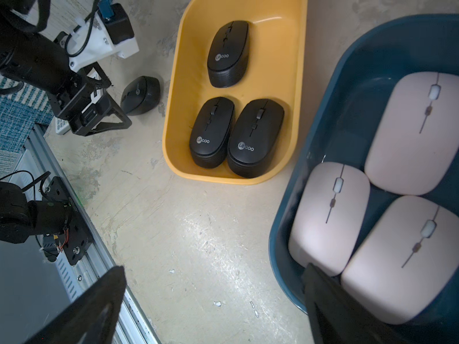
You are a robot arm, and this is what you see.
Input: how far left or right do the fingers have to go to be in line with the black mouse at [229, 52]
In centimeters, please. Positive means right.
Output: 2.0
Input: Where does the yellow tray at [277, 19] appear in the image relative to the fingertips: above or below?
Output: Above.
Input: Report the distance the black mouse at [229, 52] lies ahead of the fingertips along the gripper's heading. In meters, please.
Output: 0.248
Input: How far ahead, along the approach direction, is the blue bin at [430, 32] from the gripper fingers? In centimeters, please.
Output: 13.3
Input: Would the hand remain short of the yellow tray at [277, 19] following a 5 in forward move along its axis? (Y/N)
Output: Y.
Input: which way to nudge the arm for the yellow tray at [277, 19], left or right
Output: right
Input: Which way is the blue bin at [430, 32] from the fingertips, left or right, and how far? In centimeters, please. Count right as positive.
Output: 18.1
